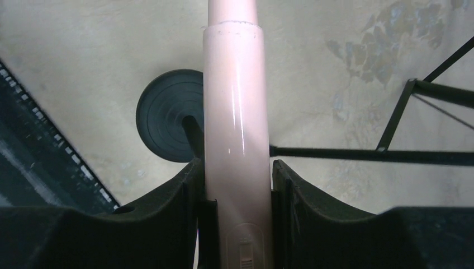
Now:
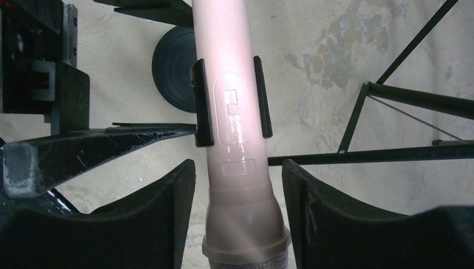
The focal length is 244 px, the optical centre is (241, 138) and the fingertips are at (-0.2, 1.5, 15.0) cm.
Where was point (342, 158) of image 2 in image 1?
[372, 156]
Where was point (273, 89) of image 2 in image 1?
[308, 77]
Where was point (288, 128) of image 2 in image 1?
[319, 121]
